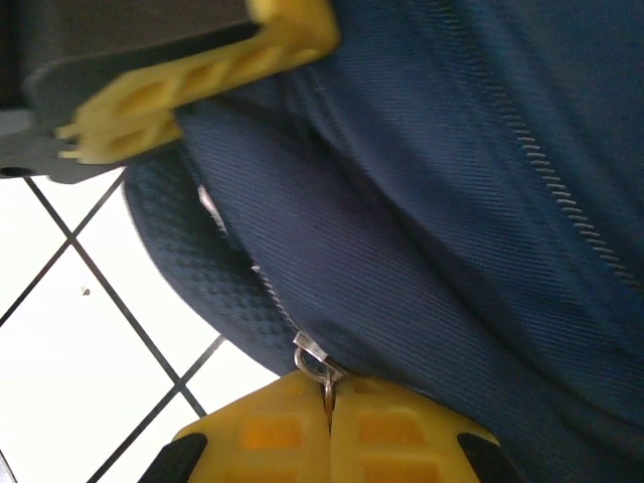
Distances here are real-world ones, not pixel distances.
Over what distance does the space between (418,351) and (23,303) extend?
8.79 inches

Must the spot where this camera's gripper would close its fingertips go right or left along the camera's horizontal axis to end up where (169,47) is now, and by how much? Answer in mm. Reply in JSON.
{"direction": "left", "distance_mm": 26}

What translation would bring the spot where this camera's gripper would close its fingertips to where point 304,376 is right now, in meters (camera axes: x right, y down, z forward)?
(-0.006, -0.007, -0.009)

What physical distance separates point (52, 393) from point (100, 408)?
0.099ft

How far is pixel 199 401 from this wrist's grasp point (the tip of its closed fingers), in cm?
10.1

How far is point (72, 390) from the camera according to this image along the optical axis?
0.191m

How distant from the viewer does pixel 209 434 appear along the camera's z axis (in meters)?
0.063

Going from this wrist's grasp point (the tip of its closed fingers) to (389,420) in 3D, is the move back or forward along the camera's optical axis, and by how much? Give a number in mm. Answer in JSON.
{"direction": "back", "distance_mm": 24}

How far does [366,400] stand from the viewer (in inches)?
2.88

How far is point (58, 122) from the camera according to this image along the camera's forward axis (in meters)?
0.063

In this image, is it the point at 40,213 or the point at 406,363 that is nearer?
the point at 406,363

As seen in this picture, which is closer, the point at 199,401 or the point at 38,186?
the point at 199,401

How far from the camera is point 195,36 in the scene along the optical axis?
6.2cm

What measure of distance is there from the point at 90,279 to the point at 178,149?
0.126 metres

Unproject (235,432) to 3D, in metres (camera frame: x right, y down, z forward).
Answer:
(-0.014, 0.030, 0.064)

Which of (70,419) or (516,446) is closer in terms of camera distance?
(516,446)

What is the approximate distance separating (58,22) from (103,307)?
0.557 feet

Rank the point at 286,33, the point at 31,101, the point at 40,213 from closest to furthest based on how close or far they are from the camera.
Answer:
the point at 31,101
the point at 286,33
the point at 40,213

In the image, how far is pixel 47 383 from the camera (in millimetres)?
196

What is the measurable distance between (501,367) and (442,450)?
0.020m

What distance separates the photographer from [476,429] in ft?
0.209

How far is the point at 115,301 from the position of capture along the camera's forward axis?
19.2 centimetres

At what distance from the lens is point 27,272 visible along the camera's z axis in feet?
0.693

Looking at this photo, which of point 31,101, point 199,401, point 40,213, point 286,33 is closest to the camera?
point 31,101

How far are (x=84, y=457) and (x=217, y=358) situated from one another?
8.4 cm

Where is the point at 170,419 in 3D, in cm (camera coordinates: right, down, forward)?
(-6.7, 7.6, 17.4)

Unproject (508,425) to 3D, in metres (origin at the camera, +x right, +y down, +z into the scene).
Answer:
(0.032, 0.031, 0.068)
